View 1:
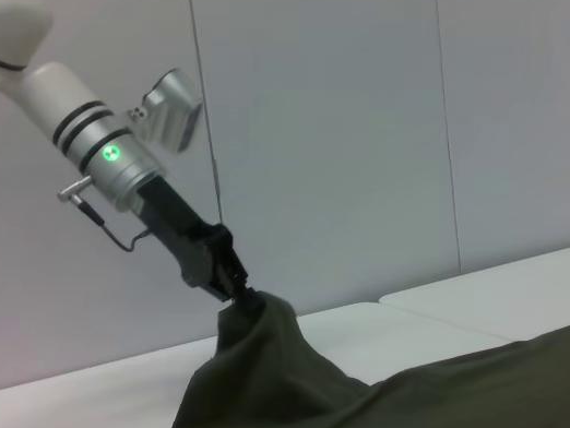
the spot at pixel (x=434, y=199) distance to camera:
40.5 inches.
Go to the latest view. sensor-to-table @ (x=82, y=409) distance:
26.8 inches.
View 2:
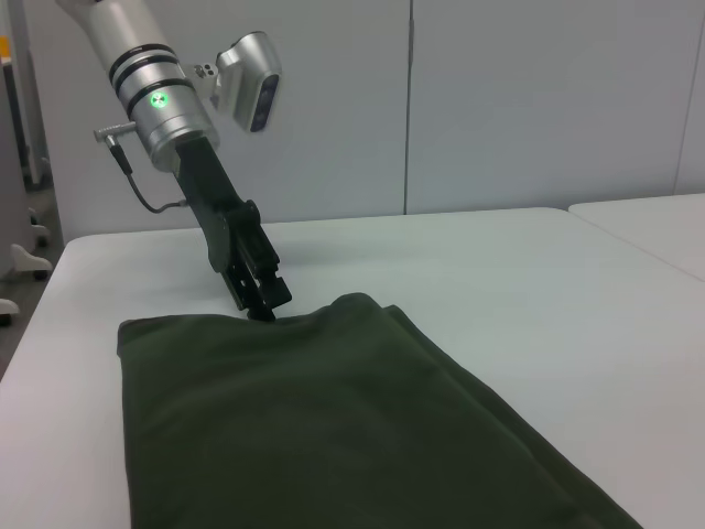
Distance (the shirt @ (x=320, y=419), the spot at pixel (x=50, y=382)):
7.8 inches.
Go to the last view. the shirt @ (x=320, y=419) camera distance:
16.2 inches.
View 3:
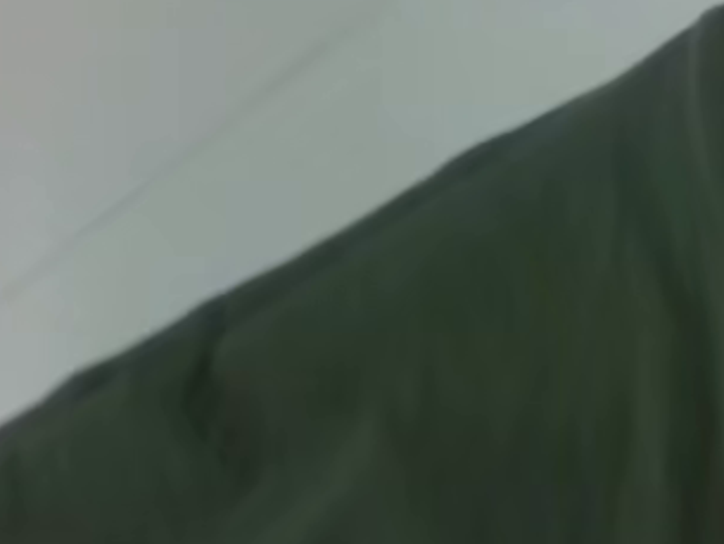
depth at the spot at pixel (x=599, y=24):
15.8 inches.
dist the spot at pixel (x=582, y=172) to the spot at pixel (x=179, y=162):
11.1 inches.
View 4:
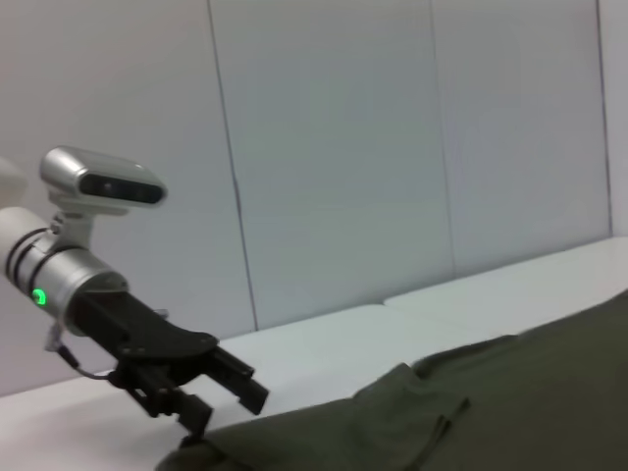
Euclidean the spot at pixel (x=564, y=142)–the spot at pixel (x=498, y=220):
8.3 inches.
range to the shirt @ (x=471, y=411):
20.6 inches.
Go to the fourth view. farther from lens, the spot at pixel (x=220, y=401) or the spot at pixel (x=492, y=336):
The spot at pixel (x=492, y=336).
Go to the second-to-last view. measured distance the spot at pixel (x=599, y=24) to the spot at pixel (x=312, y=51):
6.4 inches.
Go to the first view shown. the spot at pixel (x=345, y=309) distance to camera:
37.0 inches.
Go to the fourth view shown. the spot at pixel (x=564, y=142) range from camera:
45.8 inches.
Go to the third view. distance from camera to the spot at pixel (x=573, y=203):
14.2 inches.
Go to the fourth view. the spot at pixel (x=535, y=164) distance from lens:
44.9 inches.
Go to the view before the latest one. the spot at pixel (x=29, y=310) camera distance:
27.4 inches.
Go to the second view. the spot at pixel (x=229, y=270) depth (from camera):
21.8 inches.
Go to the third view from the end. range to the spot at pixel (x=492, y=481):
14.3 inches.
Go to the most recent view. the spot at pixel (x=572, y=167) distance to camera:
46.5 inches.
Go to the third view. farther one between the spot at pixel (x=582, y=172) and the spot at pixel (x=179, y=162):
The spot at pixel (x=179, y=162).
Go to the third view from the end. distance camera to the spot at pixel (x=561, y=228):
31.5 inches.
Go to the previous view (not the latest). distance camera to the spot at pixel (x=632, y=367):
12.5 inches.
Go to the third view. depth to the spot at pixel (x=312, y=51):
21.2 inches.
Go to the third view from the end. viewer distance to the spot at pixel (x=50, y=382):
18.3 inches.
